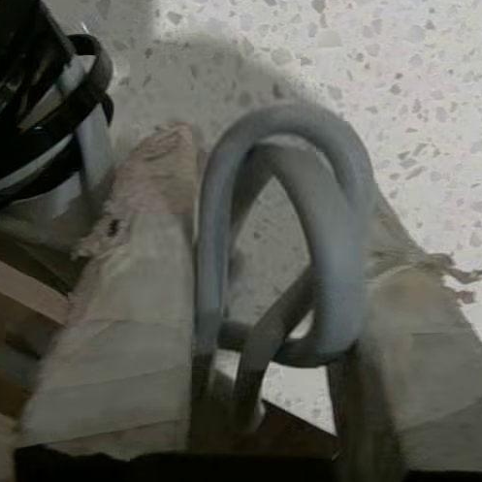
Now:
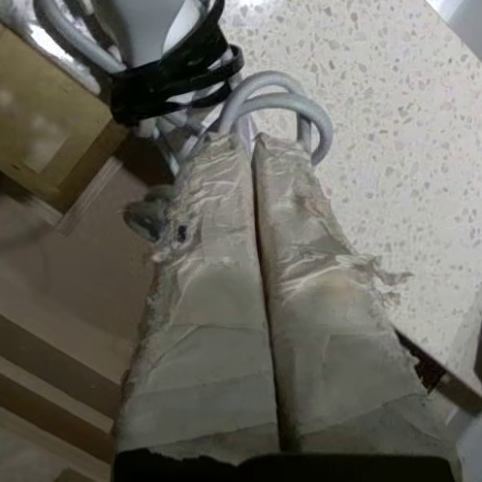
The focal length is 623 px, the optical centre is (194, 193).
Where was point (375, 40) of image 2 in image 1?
[359, 42]
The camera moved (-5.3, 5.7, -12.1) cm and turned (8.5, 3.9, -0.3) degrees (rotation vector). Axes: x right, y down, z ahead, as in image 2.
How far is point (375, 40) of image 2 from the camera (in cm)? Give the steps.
Same point in image 1: (359, 42)
Lens distortion: small
Without the rotation = (359, 42) rotated by (-8.5, -3.9, 0.3) degrees = (311, 139)
Parallax in y = 139 − 40 = 99 px
Pixels from centre = 139 − 193 = -54 px
Depth = (focal length × move down − pixels from centre × move ahead) ÷ parallax = (623 × 5.7 − (-54) × (-12.1)) ÷ 99 = (3551.1 − 653.4) ÷ 99 = 2897.7 ÷ 99 = 29.3 cm
